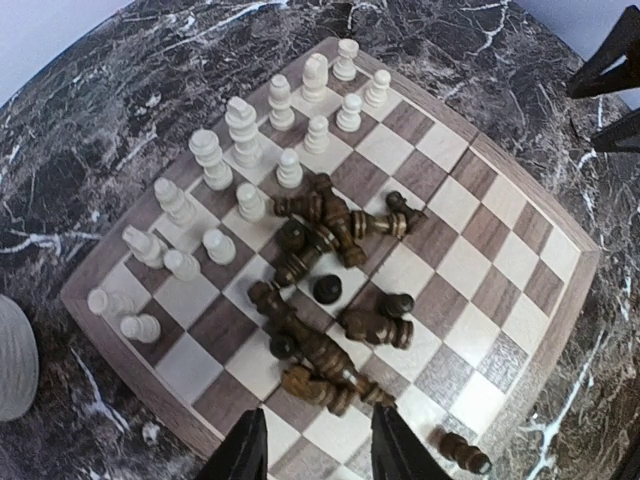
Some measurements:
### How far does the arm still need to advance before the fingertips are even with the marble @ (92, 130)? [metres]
0.200 metres.

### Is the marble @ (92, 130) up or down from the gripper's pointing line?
Up.

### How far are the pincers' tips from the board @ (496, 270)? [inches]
6.4 inches.

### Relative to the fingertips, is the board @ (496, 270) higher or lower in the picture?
Higher.

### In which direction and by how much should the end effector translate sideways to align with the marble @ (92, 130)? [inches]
Left 7.6 inches.

